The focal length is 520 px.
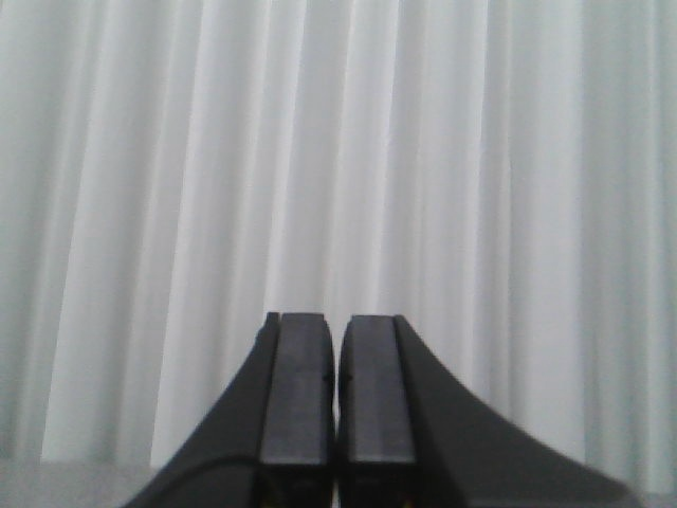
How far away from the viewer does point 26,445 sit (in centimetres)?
74.4

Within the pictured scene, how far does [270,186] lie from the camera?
798 millimetres

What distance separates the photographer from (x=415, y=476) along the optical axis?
7.7cm

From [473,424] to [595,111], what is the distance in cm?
84.0

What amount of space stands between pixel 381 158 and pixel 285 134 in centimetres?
15.4

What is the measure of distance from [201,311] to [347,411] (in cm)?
71.7

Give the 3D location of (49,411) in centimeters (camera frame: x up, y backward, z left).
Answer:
(-25.1, -72.8, 40.4)

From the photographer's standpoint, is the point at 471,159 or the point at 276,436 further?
the point at 471,159

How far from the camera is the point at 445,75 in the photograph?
2.654ft

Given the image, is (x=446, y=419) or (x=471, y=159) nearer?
(x=446, y=419)

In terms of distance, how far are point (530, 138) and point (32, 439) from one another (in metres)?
0.853

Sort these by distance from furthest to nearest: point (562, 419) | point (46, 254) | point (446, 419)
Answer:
point (46, 254)
point (562, 419)
point (446, 419)

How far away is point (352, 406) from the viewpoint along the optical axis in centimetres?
8.7

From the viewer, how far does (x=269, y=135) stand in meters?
0.807

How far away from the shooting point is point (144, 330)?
777 millimetres

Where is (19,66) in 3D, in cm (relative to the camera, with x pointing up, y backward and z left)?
(25.3, -80.6, 49.3)

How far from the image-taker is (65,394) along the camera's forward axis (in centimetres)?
73.8

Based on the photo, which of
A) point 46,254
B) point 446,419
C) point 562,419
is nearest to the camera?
point 446,419

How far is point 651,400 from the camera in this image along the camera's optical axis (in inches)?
29.06

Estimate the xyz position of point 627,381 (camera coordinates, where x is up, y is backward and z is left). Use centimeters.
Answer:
(-22.0, -76.1, -42.0)

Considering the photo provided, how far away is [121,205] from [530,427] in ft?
2.253

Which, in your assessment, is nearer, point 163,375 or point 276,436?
point 276,436

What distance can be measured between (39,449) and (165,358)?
0.217 m
